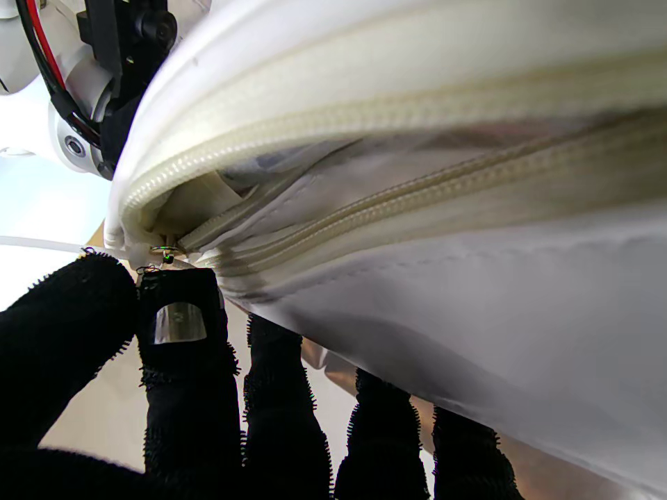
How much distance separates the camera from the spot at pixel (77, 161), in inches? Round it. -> I'd say 8 inches.
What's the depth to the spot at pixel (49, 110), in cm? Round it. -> The depth is 19 centimeters.
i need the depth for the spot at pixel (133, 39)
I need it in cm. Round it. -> It's 17 centimeters away.
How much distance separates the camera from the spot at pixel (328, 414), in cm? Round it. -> Somewhere near 52 centimeters.
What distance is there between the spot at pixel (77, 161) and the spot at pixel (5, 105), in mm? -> About 42 millimeters apart.
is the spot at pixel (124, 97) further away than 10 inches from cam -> No
